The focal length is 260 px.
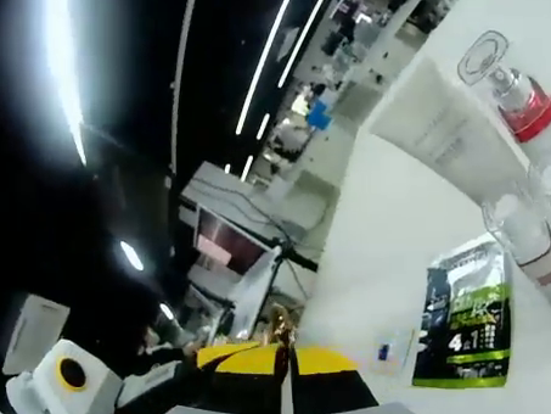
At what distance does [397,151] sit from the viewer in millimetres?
578

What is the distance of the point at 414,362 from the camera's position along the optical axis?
215 mm

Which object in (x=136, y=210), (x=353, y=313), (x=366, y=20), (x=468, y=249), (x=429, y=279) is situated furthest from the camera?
(x=366, y=20)

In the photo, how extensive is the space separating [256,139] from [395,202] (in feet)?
17.47

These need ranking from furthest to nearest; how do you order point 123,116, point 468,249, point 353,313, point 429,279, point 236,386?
1. point 123,116
2. point 353,313
3. point 429,279
4. point 468,249
5. point 236,386

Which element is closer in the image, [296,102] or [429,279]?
[429,279]

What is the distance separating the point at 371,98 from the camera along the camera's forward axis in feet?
5.74

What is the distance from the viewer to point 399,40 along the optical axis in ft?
5.45

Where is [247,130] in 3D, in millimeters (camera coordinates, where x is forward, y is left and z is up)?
(5535, 623, 1691)

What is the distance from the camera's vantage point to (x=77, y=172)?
2.14 m

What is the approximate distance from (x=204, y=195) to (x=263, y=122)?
2125 mm

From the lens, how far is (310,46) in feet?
15.40

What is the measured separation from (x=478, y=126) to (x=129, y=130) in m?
3.42

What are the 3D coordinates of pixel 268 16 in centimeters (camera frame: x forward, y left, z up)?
(368.8, 16.7, 342.1)

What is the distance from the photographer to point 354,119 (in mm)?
1975

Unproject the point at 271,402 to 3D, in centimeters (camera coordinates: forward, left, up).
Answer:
(6.1, 0.2, -5.8)

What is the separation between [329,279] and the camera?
0.60m

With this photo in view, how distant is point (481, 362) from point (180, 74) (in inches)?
137.34

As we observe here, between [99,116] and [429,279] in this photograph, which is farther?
[99,116]

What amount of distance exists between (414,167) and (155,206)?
635mm

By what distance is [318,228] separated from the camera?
12.235 ft

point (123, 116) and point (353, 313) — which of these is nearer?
point (353, 313)

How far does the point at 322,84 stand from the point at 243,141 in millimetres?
2156
